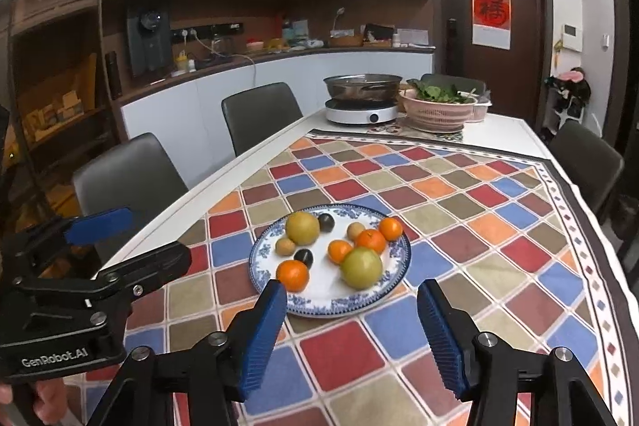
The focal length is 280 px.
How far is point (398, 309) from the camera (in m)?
0.299
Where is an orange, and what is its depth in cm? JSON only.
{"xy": [293, 274], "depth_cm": 30.9}
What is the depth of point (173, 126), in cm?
93.7
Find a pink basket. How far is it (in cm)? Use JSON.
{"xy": [441, 118], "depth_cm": 73.6}
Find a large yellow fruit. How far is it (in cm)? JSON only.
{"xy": [301, 226], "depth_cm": 37.3}
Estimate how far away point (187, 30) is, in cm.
115.8
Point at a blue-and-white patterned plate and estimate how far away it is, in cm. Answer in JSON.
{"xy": [326, 295], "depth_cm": 31.5}
